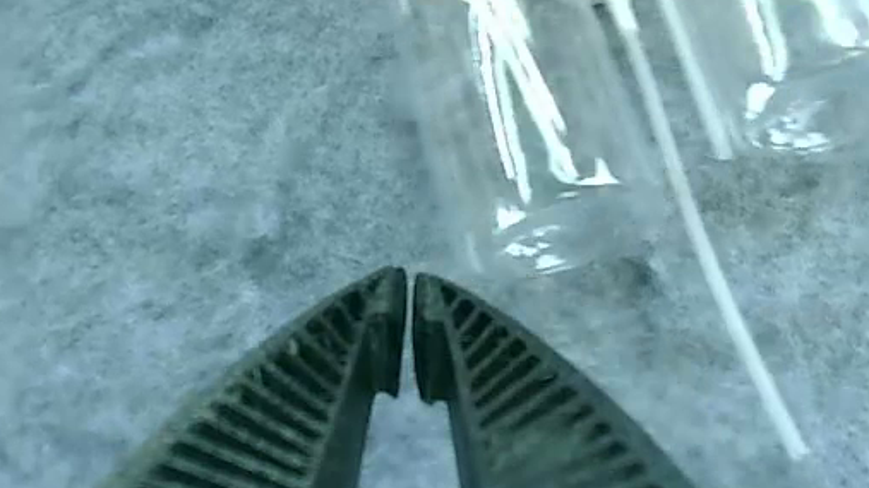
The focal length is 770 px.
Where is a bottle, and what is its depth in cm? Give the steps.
Position in the image: (540, 160)
Edges: (408, 74), (590, 8)
Apparent size = √((590 − 408)² + (74 − 8)²) = 194 px
Physical size ≈ 4.7 cm
Distance = focal length × physical size / apparent size = 770 × 4.7 / 194 = 18.7 cm
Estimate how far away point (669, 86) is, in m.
0.17
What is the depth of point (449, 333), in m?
0.11
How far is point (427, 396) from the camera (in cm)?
11.8
